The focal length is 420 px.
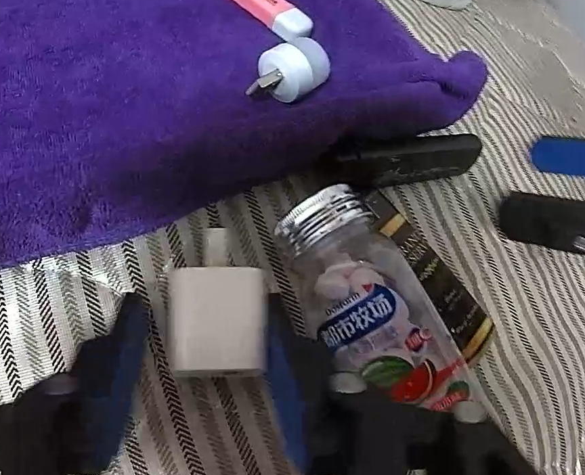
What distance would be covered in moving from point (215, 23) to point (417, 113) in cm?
10.5

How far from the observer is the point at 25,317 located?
110 mm

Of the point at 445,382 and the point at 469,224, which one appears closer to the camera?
the point at 445,382

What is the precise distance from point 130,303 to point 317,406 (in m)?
0.06

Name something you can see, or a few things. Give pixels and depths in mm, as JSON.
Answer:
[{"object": "white charger cube", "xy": [218, 321], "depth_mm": 109}, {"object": "purple towel", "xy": [45, 82], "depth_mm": 140}, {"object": "black pen-like case", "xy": [407, 160], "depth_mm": 159}, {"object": "dark brown bottle", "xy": [438, 272], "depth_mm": 149}, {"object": "candy bottle", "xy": [370, 312], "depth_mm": 115}, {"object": "round white plug", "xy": [292, 69], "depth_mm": 151}]

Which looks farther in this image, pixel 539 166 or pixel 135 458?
pixel 539 166

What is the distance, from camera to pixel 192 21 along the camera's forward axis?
175 millimetres

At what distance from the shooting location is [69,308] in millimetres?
116

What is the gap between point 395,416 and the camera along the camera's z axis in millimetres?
77

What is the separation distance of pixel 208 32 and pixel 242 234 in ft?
0.33

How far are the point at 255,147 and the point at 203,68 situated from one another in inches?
2.76

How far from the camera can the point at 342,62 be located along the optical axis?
0.599ft

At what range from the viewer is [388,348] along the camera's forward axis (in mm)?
115

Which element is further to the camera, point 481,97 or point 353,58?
point 481,97

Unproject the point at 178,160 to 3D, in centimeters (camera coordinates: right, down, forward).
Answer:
(-3.1, -2.1, 10.8)

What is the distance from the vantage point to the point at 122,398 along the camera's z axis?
0.269ft

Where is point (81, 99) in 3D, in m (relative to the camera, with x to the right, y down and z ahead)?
(-0.082, -0.055, 0.142)

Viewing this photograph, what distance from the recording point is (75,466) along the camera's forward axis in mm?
62
